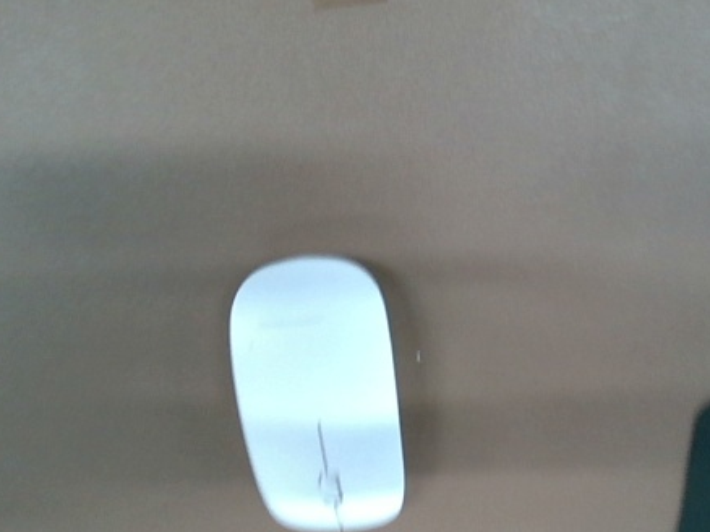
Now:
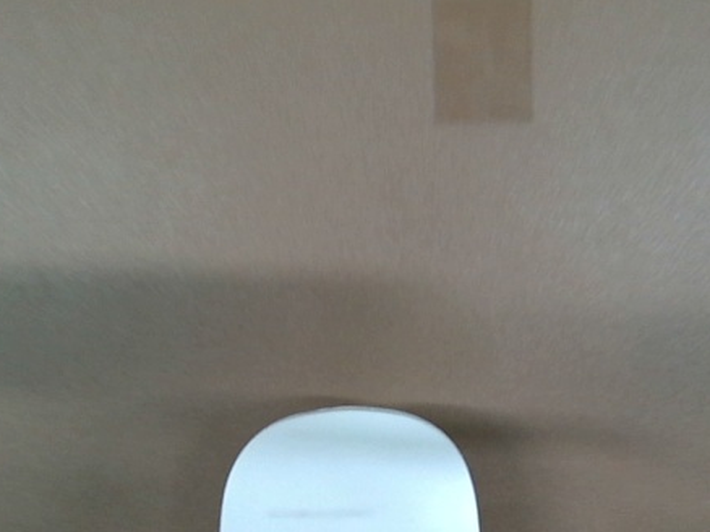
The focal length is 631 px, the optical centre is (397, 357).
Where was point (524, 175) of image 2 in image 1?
[387, 46]
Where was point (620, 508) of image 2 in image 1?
[484, 291]
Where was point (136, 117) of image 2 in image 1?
[87, 28]
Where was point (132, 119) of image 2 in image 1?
[83, 29]
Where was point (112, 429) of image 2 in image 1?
[115, 270]
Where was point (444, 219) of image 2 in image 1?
[331, 87]
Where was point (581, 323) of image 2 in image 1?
[442, 157]
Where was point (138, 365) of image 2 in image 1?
[125, 222]
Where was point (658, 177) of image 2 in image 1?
[489, 37]
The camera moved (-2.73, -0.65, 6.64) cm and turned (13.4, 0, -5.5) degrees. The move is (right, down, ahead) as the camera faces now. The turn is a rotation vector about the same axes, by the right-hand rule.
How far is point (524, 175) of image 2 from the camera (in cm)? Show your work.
In image 1: (387, 46)
Lens distortion: small
Corrected for the turn = (387, 46) rotated by (-13.4, 0, 5.5) degrees = (409, 213)
Shift in x = 409 - 524 = -115 px
Pixels from centre = 409 - 397 = 12 px
Depth = (focal length * move right - pixels from centre * move ahead) / shift = (631 * (-2.73) - 12 * 6.64) / (-115) = (-1722.63 - 79.68) / (-115) = -1802.31 / (-115) = 15.7 cm
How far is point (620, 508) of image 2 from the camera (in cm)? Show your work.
In image 1: (484, 291)
Lens distortion: small
Corrected for the turn = (484, 291) rotated by (-13.4, 0, 5.5) degrees = (483, 448)
Shift in x = 483 - 620 = -137 px
Pixels from centre = 483 - 397 = 86 px
Depth = (focal length * move right - pixels from centre * move ahead) / shift = (631 * (-2.73) - 86 * 6.64) / (-137) = (-1722.63 - 571.04) / (-137) = -2293.67 / (-137) = 16.7 cm
